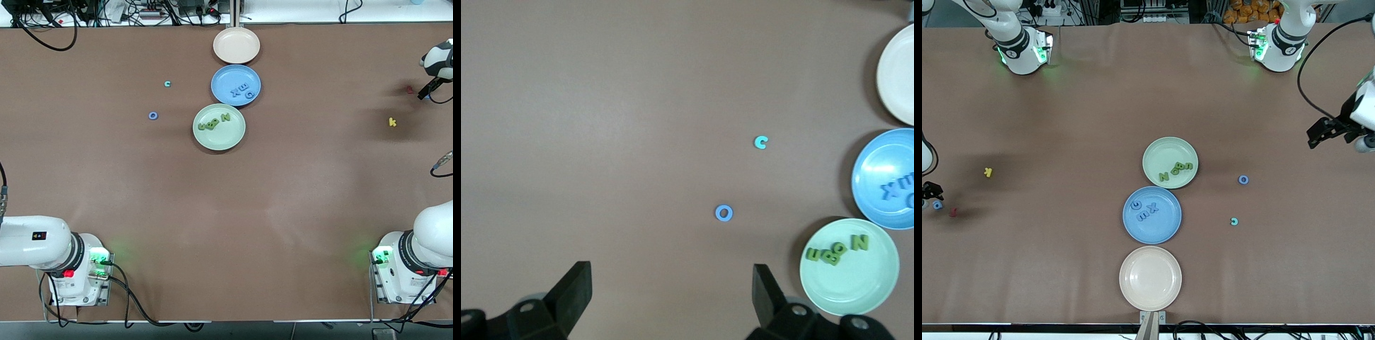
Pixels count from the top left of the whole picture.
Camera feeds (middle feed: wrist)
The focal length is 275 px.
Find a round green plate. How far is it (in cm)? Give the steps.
Pixel: (848, 276)
Opposite edges: (799, 267), (899, 267)
Size in pixels = 899 − 799 = 100 px
True size ≈ 19.8 cm
Depth = focal length × true size ÷ size in pixels = 275 × 19.8 ÷ 100 = 54.5 cm
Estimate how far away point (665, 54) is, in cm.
51.9
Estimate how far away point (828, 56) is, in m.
0.530
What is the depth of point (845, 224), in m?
0.541
